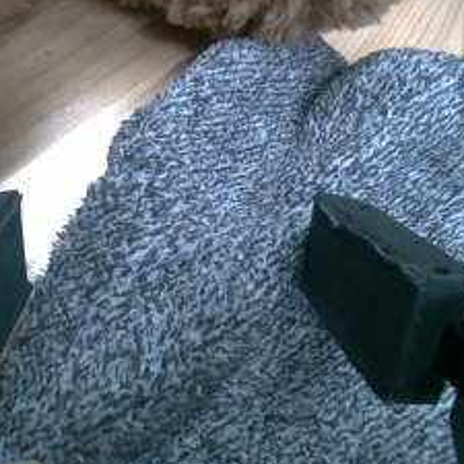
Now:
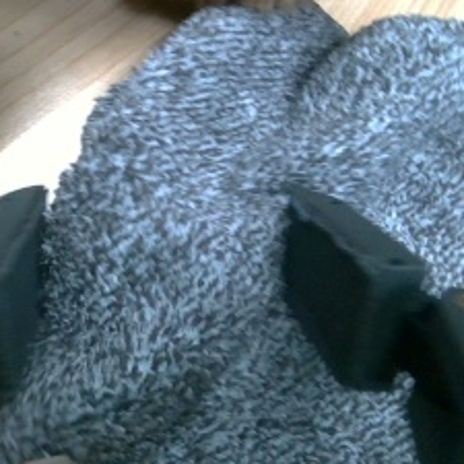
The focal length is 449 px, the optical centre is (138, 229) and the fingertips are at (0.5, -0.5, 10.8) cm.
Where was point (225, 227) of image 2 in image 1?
[230, 240]
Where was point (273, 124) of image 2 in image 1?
[282, 145]
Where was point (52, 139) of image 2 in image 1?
[79, 150]
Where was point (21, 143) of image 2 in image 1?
[51, 153]
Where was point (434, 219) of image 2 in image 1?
[426, 232]
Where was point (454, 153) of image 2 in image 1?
[445, 172]
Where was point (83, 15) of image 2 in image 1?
[107, 39]
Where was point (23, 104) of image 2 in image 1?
[53, 117]
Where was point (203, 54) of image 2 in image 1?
[219, 82]
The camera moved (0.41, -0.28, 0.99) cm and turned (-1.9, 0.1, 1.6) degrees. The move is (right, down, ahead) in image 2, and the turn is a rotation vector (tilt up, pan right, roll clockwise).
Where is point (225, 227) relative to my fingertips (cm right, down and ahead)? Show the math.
Same point in image 1: (230, 240)
Lens distortion: small
Without the rotation = (230, 240) rotated by (1.9, -0.1, -1.6) degrees = (229, 223)
Disparity in x = 229 - 225 = 4 px, too small to triangulate
Estimated depth ≈ 8.8 cm
Right of the camera = (x - centre x) × depth / focal length = (225 - 138) × 8.8 / 449 = 1.7 cm
Down from the camera = (y - centre y) × depth / focal length = (227 - 229) × 8.8 / 449 = 0.0 cm
Offset = (right, down, depth) - fingertips = (1.7, 0.0, 8.8) - (0.5, -0.5, 10.8) = (1.2, 0.5, -2.0) cm
Is that point where the fingertips would close? yes
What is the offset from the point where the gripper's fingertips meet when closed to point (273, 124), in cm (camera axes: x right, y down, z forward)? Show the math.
Same point in image 1: (282, 145)
Lens distortion: small
Without the rotation = (282, 145) rotated by (1.9, -0.1, -1.6) degrees = (280, 126)
Disparity in x = 280 - 273 = 7 px, too small to triangulate
Estimated depth ≈ 10.2 cm
Right of the camera = (x - centre x) × depth / focal length = (273 - 138) × 10.2 / 449 = 3.1 cm
Down from the camera = (y - centre y) × depth / focal length = (124 - 229) × 10.2 / 449 = -2.4 cm
Offset = (right, down, depth) - fingertips = (3.1, -2.4, 10.2) - (0.5, -0.5, 10.8) = (2.6, -1.9, -0.6) cm
Is that point where the fingertips would close? no
